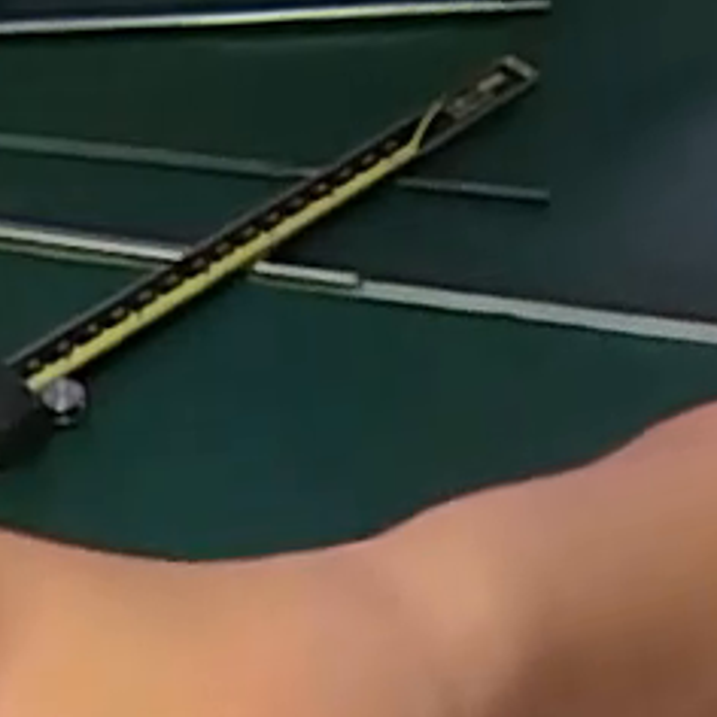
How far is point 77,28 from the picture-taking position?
623 mm

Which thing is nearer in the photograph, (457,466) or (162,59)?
(457,466)

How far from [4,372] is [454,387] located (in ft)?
0.413

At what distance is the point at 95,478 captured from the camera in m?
0.478

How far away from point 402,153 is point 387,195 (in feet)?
0.059

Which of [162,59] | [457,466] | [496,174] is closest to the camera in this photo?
[457,466]

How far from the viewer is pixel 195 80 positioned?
623 mm

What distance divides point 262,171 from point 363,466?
119 millimetres

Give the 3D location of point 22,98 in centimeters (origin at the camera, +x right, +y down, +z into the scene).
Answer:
(-12.0, -9.3, 61.9)

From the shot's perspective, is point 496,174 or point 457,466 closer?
point 457,466

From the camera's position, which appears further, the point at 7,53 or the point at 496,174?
the point at 7,53

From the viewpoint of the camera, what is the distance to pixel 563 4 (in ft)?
2.034

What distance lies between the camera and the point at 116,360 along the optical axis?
1.624ft

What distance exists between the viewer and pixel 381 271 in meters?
0.519

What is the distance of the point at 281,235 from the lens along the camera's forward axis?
525mm

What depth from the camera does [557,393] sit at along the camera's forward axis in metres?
0.493

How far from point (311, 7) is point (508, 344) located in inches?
6.98

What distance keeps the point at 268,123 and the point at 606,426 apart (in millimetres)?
195

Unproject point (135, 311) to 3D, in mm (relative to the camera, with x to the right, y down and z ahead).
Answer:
(-65, -14, 503)

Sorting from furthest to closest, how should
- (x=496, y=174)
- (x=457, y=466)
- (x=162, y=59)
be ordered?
(x=162, y=59)
(x=496, y=174)
(x=457, y=466)

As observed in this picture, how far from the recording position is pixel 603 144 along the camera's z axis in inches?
22.63

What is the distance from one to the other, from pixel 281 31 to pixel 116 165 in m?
0.092

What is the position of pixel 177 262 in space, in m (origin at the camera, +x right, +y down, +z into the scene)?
(-0.054, -0.029, 0.516)
